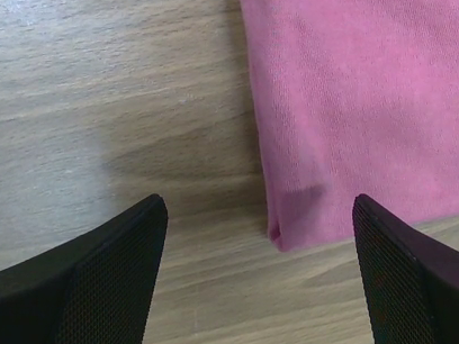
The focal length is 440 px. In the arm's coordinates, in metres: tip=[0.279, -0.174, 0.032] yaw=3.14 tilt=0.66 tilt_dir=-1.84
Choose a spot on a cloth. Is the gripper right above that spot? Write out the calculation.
Cloth: at (438, 20)
Going straight down, the gripper lands at: (247, 177)
Gap right in the image ~ 0.076 m
Gap up in the image ~ 0.059 m
Image right, in the arm's axes = (cos(yaw), sin(yaw)) = (cos(3.14), sin(3.14)) = (-1.000, 0.002)
Image up, in the arm's axes = (-sin(yaw), cos(yaw)) = (-0.002, -1.000)
Move = gap right * image right + gap up * image up = 0.076 * (-1.000, 0.002) + 0.059 * (-0.002, -1.000) = (-0.076, -0.059) m
Target = tip + move = (0.279, -0.174) + (-0.076, -0.059) = (0.203, -0.233) m
Distance to move = sqrt((-0.076)**2 + (-0.059)**2) = 0.096 m
Lined up (within 0.02 m)? 0.096 >= 0.02, so no
